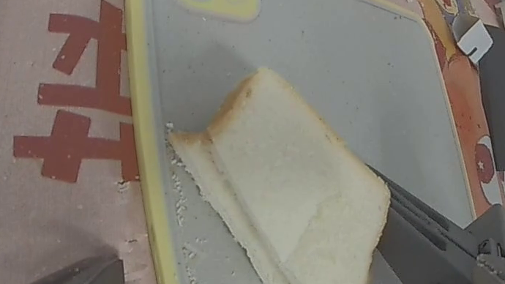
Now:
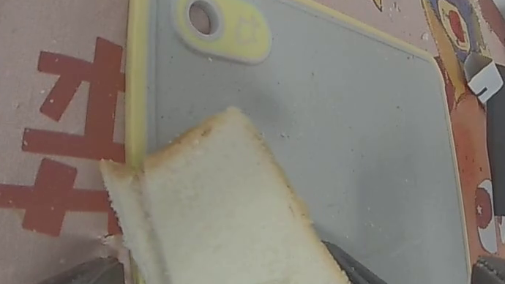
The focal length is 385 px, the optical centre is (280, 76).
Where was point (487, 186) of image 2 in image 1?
[486, 142]
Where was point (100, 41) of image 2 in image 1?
[104, 3]
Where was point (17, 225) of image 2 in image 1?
[37, 173]
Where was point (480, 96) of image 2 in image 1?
[471, 56]
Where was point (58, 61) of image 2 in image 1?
[67, 21]
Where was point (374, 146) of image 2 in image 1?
[369, 100]
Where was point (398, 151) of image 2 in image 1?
[393, 106]
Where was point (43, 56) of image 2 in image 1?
[53, 18]
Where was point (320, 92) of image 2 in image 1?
[312, 49]
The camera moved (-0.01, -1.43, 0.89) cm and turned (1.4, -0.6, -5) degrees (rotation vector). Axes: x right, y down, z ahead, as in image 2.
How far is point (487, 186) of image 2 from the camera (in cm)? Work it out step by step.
Match in image 1: (486, 142)
Lens distortion: too large to triangulate
Depth ~ 33.6 cm
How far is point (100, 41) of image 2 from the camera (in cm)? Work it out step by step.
Match in image 1: (104, 3)
Lens distortion: too large to triangulate
Depth ~ 10.6 cm
